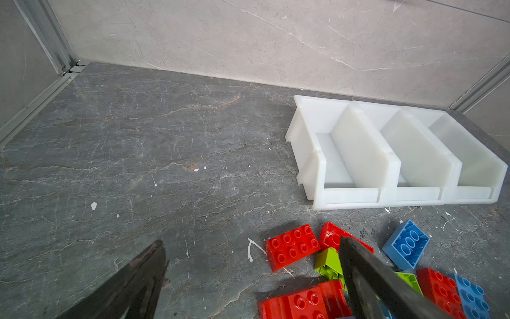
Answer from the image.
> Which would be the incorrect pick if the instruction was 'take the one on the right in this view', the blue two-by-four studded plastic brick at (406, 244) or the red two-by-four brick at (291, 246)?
the red two-by-four brick
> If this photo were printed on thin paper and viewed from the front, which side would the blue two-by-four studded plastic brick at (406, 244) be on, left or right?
right
